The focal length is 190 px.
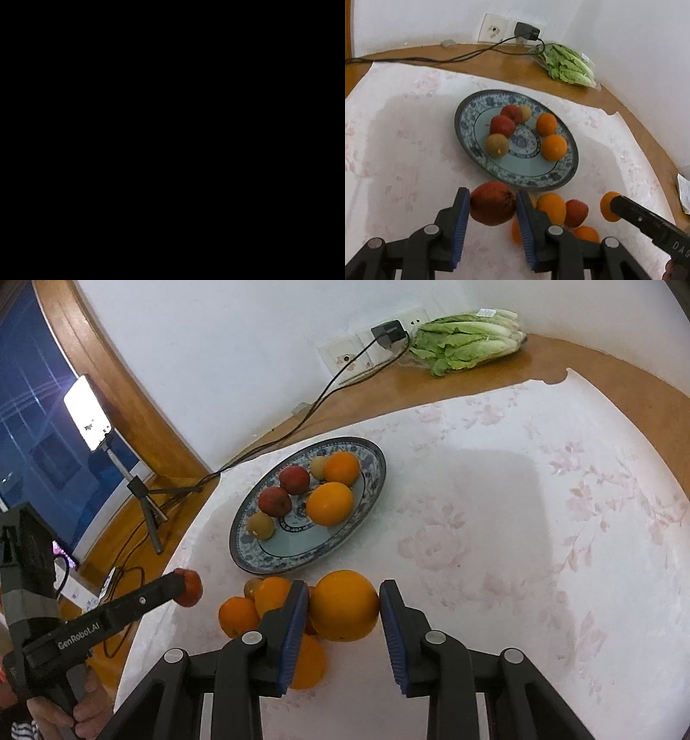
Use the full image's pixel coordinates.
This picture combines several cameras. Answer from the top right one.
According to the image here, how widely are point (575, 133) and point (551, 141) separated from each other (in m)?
0.113

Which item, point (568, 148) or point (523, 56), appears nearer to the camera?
point (568, 148)

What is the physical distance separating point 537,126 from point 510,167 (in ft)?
0.271

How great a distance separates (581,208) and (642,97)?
0.592 m

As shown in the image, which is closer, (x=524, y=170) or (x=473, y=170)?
(x=473, y=170)

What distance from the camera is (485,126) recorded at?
24.6 centimetres

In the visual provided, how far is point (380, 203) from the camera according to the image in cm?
13.1

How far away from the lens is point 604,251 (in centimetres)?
6.5

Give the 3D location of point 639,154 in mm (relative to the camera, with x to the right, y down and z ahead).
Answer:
(292, 32, 387)

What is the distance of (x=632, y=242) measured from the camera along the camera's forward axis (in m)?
0.217

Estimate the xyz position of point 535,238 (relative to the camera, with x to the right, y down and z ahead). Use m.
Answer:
(0.009, 0.042, 0.074)

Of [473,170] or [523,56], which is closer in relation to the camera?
[473,170]

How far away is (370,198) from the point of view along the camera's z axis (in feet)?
0.424

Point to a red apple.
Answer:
[493, 203]

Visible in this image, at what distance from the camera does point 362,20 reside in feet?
0.724

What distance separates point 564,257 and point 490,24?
0.539m

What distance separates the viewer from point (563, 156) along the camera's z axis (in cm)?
24.0

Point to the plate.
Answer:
[465, 113]

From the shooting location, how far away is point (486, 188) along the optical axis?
0.368 feet
